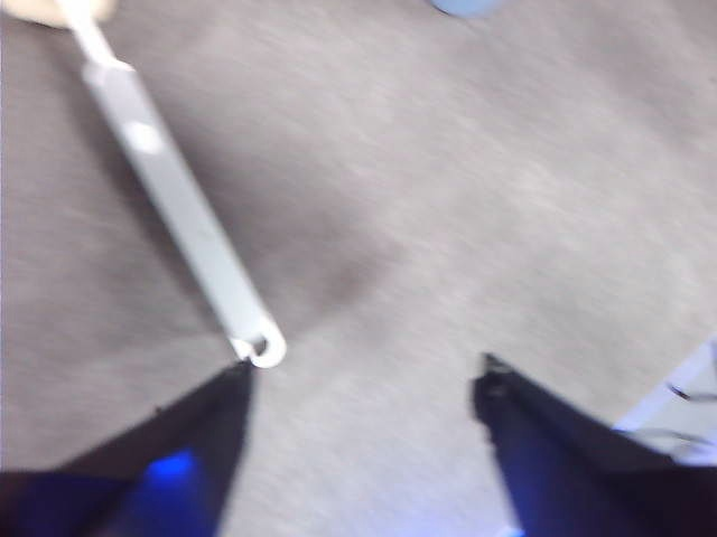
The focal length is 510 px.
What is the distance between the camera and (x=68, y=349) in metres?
0.234

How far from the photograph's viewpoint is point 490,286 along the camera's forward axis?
279mm

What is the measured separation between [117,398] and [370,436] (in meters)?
0.119

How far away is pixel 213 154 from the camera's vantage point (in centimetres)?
26.4

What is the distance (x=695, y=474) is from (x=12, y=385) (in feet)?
0.849

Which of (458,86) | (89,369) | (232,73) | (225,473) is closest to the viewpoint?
(225,473)

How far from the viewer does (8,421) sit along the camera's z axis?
22.3 cm

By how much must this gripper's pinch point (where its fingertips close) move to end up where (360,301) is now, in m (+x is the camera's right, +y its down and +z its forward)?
(-0.004, -0.013, 0.140)

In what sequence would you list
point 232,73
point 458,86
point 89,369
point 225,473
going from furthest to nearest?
point 458,86 > point 232,73 > point 89,369 > point 225,473

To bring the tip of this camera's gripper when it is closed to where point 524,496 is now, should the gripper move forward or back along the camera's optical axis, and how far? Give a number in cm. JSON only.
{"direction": "back", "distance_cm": 1.8}

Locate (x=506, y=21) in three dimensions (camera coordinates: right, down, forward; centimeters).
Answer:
(8.6, -15.3, 31.5)

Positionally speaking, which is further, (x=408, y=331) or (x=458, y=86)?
(x=458, y=86)

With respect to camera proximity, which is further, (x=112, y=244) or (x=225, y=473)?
(x=112, y=244)

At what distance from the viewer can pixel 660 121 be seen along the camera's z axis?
1.055 feet

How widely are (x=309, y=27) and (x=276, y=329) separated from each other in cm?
17.2

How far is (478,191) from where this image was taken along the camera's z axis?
0.289 meters

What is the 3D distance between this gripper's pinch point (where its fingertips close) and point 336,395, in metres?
0.134

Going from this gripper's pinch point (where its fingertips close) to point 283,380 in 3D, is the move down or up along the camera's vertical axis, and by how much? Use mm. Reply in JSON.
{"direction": "down", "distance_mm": 25}

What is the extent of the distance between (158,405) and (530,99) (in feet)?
0.869

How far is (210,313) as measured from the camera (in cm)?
24.8

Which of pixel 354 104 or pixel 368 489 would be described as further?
pixel 354 104

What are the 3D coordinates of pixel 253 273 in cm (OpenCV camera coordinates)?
(-5.7, 0.2, 25.6)

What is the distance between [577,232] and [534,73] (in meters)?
0.101

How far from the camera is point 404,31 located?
0.985 feet

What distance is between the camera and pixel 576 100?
313mm

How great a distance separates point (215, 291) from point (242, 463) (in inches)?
3.21

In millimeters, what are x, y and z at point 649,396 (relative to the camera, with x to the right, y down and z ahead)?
(157, 71, 284)
